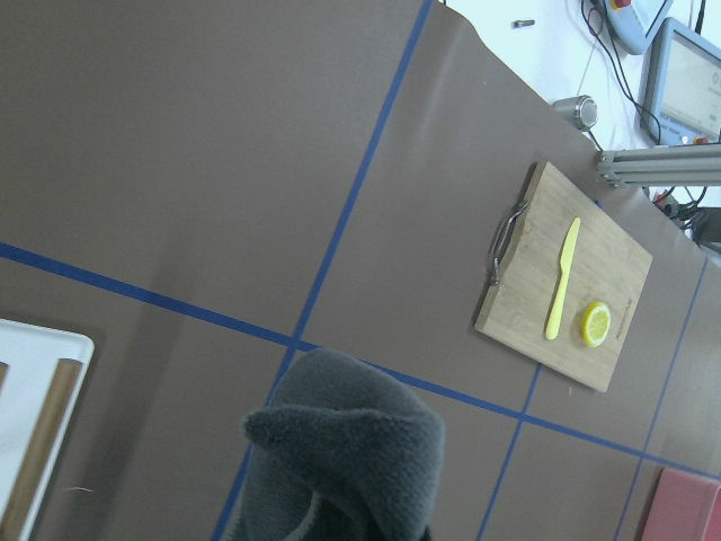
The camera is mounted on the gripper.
Prompt: Estimate depth: pixel <685, 70>.
(a) 102.1 centimetres
(b) 46.9 centimetres
Response: a

Prompt: Estimate depth: pixel <1, 457>.
(a) 69.1 centimetres
(b) 22.9 centimetres
(c) 39.8 centimetres
(d) 13.2 centimetres
Response: c

Prompt: Estimate depth: pixel <274, 187>.
(a) 49.6 centimetres
(b) 28.4 centimetres
(c) 86.4 centimetres
(d) 16.3 centimetres
Response: a

